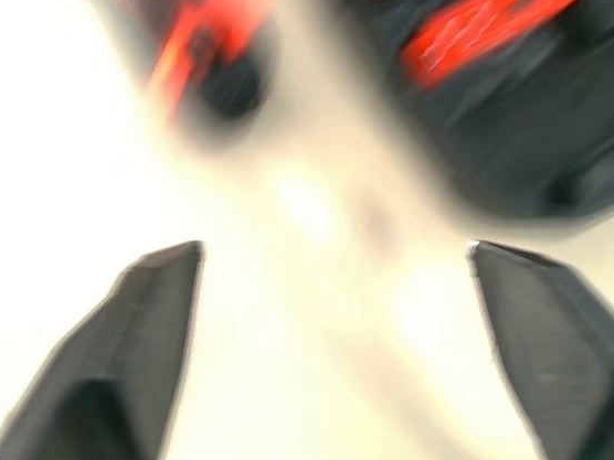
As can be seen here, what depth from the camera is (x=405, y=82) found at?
5.41 inches

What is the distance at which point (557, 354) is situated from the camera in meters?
0.07

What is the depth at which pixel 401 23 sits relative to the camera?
13.3 cm

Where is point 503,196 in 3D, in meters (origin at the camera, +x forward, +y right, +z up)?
(0.135, 0.060, 0.010)

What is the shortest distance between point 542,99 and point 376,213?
0.06 meters

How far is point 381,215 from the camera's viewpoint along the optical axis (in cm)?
13.9

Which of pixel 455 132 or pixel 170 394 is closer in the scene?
pixel 170 394

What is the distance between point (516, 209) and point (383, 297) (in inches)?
1.94

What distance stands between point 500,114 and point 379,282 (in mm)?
65

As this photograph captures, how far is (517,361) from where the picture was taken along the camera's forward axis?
0.265 feet

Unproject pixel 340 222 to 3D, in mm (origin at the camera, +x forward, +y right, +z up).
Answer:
(139, 11, 2)

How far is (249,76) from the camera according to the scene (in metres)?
0.14

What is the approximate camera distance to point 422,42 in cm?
13.3

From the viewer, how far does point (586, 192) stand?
0.432 ft

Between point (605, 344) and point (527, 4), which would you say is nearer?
point (605, 344)

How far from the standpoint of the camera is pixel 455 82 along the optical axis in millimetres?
132

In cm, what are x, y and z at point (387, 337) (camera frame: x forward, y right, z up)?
(13.6, 2.5, -3.3)

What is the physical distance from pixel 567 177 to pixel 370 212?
0.201ft

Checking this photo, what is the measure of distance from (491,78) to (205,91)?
8.7cm

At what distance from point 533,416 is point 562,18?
128 millimetres

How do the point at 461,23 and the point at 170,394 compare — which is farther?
the point at 461,23
